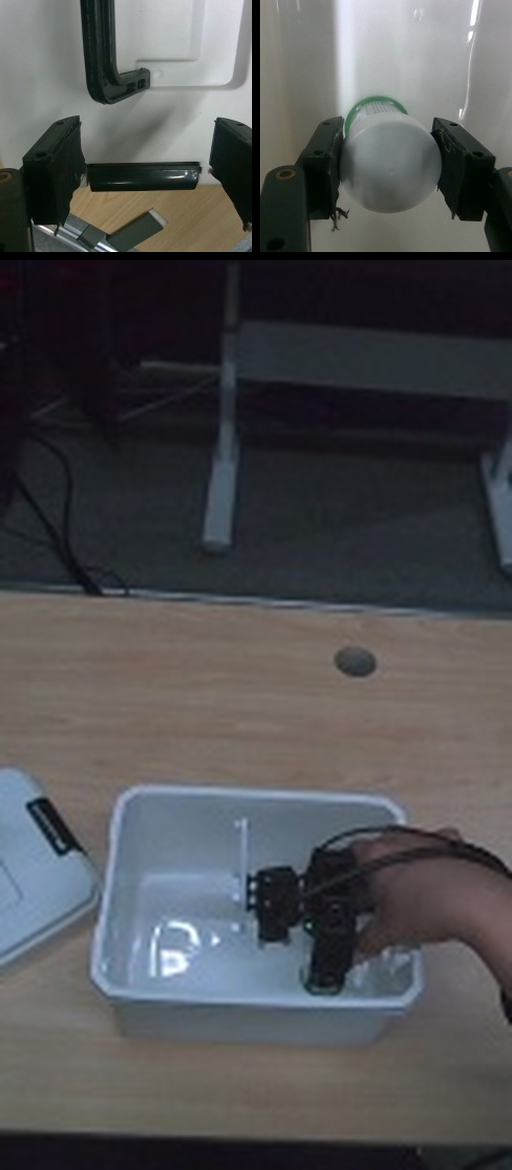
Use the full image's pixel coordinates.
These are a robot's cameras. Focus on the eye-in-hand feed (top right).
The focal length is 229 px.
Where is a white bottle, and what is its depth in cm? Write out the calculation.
Pixel: (387, 167)
Edge pixels: (349, 193), (419, 123)
Size in pixels = √((419 − 349)² + (193 − 123)²) = 99 px
Actual size ≈ 3.8 cm
Depth = focal length × actual size ÷ size in pixels = 229 × 3.8 ÷ 99 = 8.8 cm
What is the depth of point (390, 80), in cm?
14.0
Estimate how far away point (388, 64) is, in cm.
13.7
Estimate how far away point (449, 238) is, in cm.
18.4
